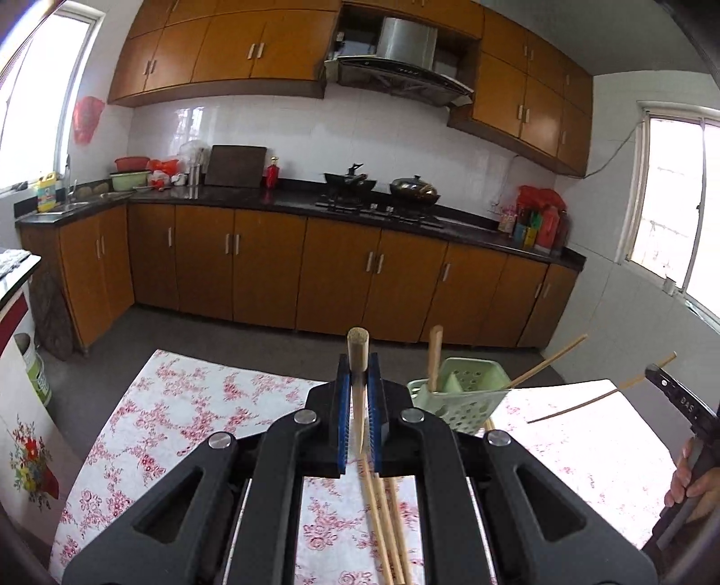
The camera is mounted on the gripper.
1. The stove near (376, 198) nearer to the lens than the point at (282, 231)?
no
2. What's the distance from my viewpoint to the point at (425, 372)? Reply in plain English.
From the viewpoint of this photo, the point at (425, 372) is 153.1 centimeters away.
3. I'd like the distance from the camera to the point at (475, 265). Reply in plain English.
The depth of the point at (475, 265) is 150.5 centimeters.
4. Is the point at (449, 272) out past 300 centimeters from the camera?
no
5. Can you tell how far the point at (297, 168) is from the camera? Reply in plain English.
In camera coordinates, the point at (297, 168) has a depth of 172.0 centimeters.
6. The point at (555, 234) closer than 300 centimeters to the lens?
yes
